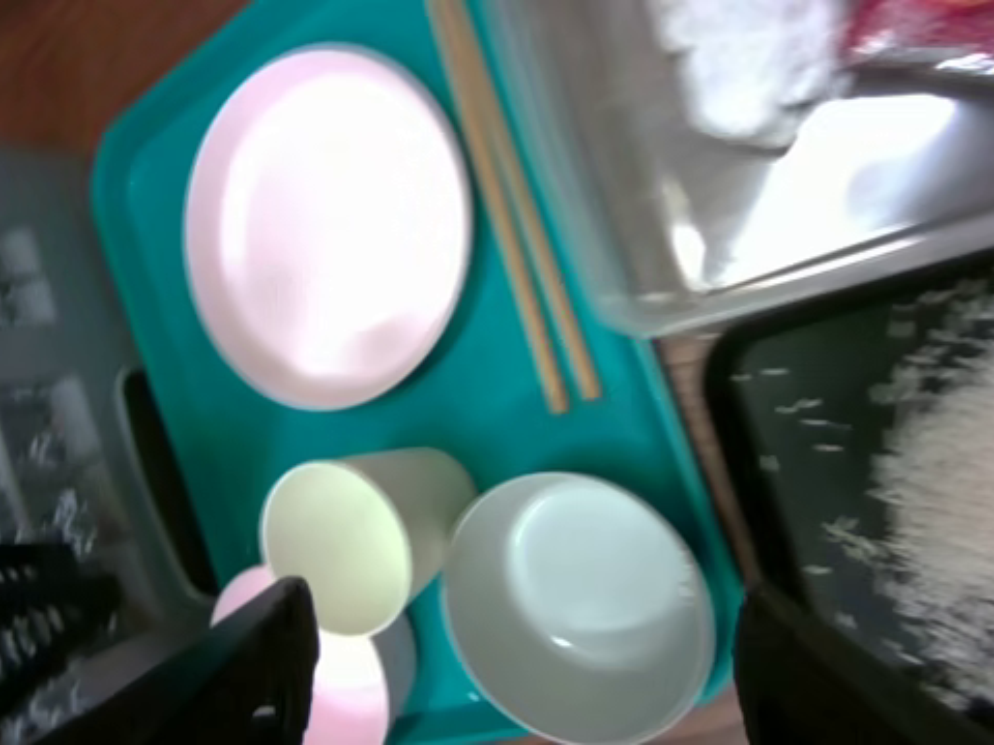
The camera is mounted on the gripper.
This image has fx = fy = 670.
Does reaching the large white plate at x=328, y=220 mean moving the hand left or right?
Left
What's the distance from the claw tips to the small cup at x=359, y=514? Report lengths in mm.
203 mm
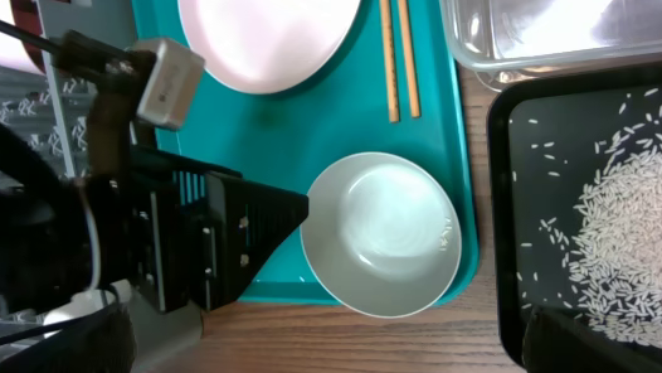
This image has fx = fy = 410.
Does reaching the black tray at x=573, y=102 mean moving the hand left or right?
Right
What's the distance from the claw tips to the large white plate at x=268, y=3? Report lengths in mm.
324 mm
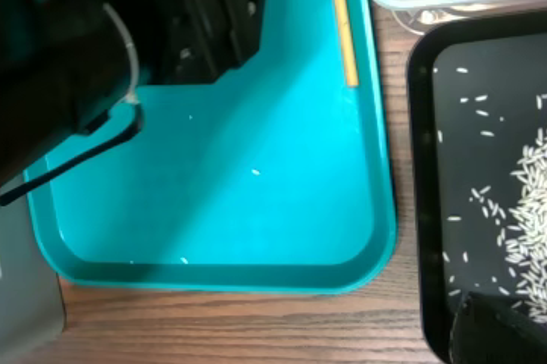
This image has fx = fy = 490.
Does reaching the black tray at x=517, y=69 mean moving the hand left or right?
Right
